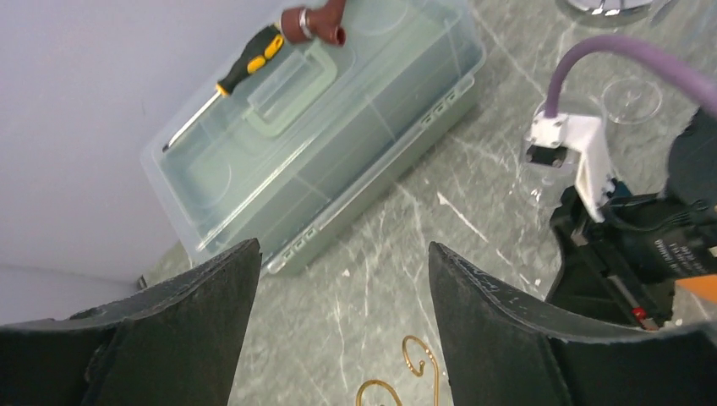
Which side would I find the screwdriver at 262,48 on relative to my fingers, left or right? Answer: Left, no doubt.
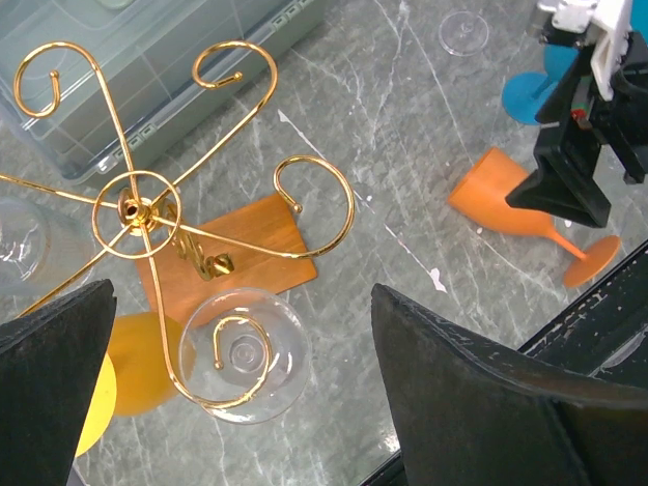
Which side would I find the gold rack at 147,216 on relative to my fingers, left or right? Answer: Left, no doubt.
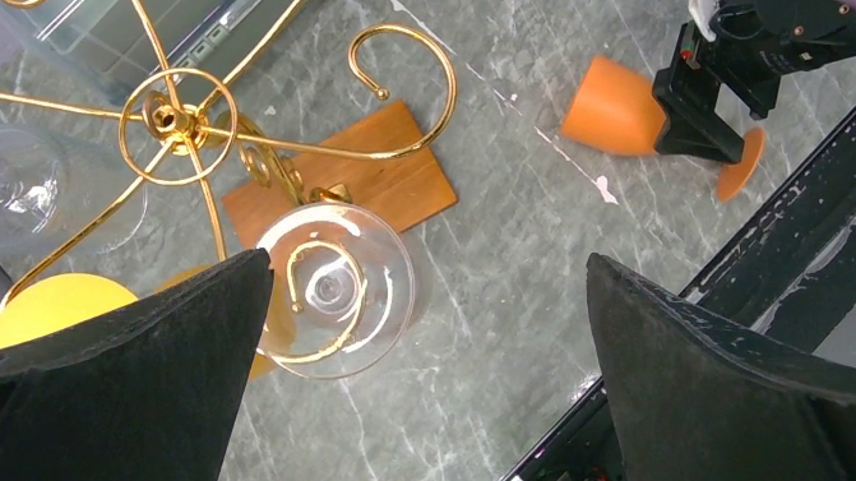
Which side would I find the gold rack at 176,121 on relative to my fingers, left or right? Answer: Left, no doubt.
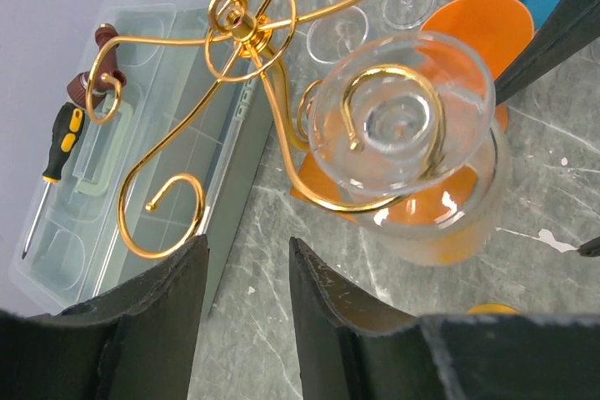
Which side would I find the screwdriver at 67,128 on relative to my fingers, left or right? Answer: Left, no doubt.
